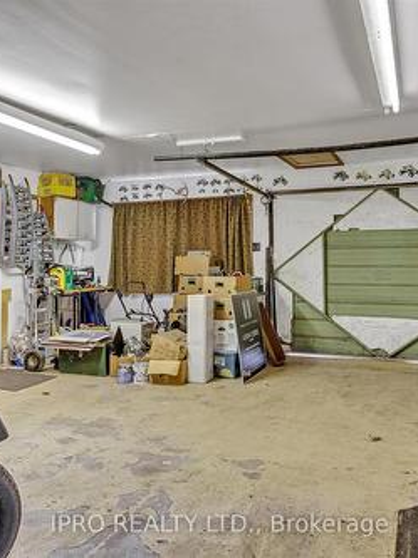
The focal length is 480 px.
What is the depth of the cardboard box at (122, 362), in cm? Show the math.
Endpoints: (109, 360), (135, 360)
Physical size ≈ 31.5 cm
Apparent size = 135 - 109 = 26 px
Distance from the camera = focal length × physical size / apparent size = 480 × 31.5 / 26 = 581.5 cm
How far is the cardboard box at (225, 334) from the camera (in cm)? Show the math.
Endpoints: (225, 320), (225, 352)
Physical size ≈ 38.3 cm
Apparent size = 352 - 320 = 32 px
Distance from the camera = focal length × physical size / apparent size = 480 × 38.3 / 32 = 574.5 cm
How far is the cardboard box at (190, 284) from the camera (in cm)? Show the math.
Endpoints: (177, 284), (203, 284)
Physical size ≈ 33.8 cm
Apparent size = 203 - 177 = 26 px
Distance from the camera = focal length × physical size / apparent size = 480 × 33.8 / 26 = 624.0 cm
